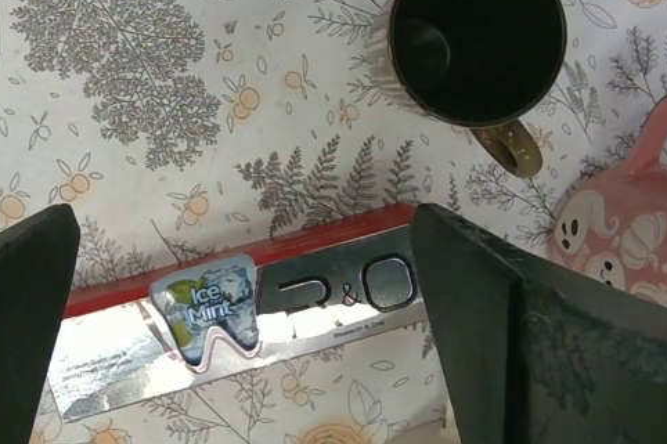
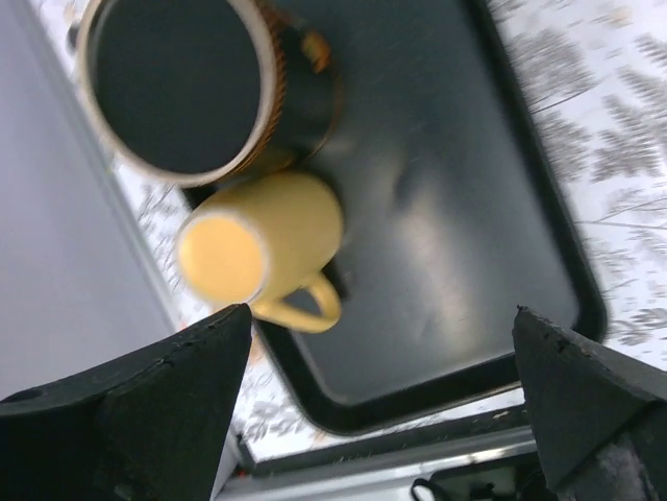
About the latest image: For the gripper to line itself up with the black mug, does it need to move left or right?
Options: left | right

left

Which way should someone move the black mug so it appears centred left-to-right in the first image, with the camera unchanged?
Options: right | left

left

